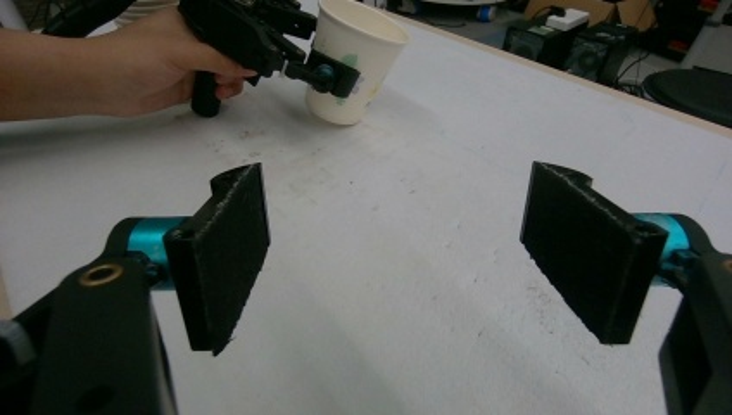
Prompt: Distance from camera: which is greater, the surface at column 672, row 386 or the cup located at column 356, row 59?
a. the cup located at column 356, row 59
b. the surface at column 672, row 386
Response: a.

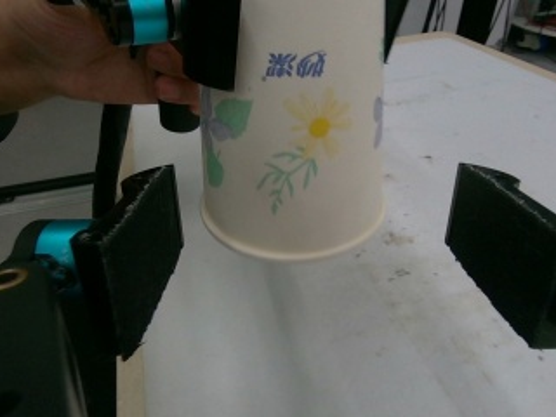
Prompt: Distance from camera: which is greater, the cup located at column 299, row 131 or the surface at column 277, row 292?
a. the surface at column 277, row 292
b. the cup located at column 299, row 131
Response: a.

